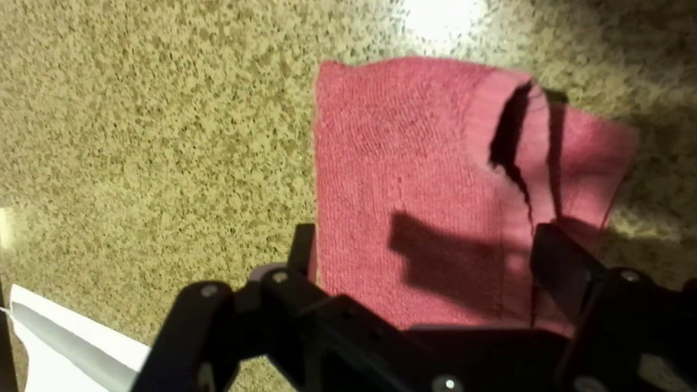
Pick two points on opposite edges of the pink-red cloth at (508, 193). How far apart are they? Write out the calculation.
Actual size ≈ 14.3 cm
Edges: (316, 190), (613, 196)
Size in the image = √((613 - 316)² + (196 - 190)²) = 297 px
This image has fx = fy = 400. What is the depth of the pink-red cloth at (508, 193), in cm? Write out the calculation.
Depth = focal length · actual size / size in the image = 400 · 14.3 / 297 = 19.3 cm
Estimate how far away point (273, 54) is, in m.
0.24
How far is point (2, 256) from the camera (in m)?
0.45
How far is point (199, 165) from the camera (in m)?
0.29
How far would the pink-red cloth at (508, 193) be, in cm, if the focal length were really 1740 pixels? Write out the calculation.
Depth = focal length · actual size / size in the image = 1740 · 14.3 / 297 = 83.8 cm
